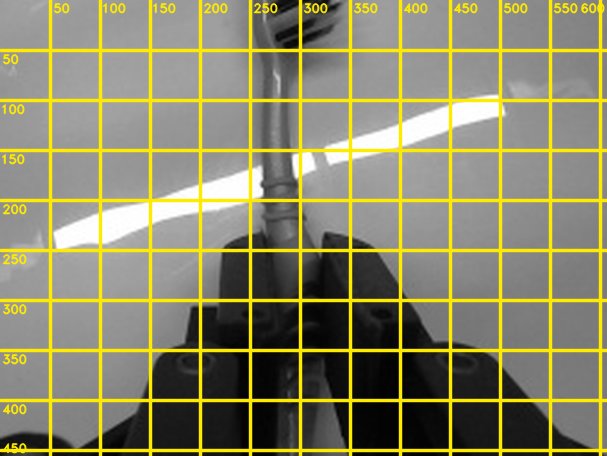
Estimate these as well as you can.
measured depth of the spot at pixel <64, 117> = 12.2 cm
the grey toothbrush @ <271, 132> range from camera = 11.6 cm
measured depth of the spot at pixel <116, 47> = 12.3 cm
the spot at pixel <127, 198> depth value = 12.0 cm
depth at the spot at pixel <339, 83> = 12.1 cm
